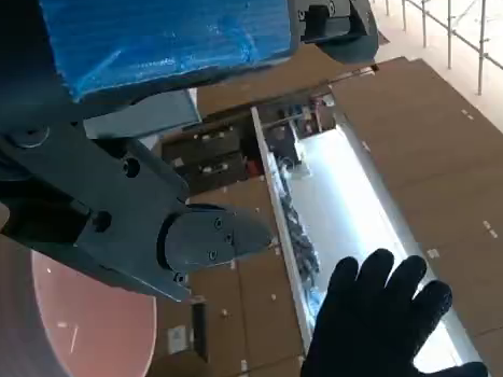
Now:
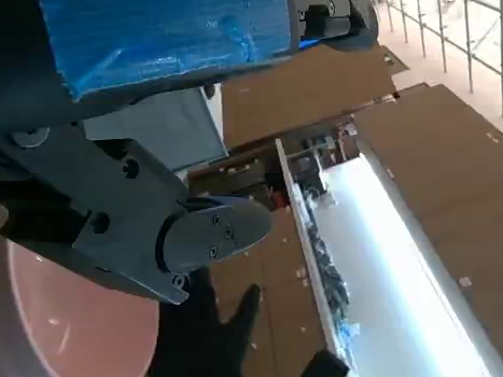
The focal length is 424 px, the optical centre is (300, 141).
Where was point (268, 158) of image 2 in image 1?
[243, 127]
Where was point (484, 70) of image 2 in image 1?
[463, 46]
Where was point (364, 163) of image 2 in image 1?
[340, 134]
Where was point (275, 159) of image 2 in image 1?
[250, 128]
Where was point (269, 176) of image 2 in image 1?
[244, 143]
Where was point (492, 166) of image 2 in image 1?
[466, 142]
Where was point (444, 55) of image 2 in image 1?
[424, 30]
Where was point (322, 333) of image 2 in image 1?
[293, 304]
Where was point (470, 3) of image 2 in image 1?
out of view
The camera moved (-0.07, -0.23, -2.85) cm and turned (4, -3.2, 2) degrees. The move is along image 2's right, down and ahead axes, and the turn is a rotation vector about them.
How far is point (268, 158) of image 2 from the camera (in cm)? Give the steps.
Match in image 1: (243, 127)
Lens distortion: small
With the camera's turn undone = (243, 127) rotated by (-4, 3.2, -2) degrees = (267, 158)
Shift in x = 267 - 268 = -1 px, too small to triangulate
Depth by eye ~ 332.9 cm
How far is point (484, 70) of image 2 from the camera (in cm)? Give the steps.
Match in image 1: (463, 46)
Lens distortion: small
With the camera's turn undone = (463, 46) rotated by (-4, 3.2, -2) degrees = (485, 69)
Shift in x = 485 - 484 = 1 px, too small to triangulate
Depth by eye ~ 379.8 cm
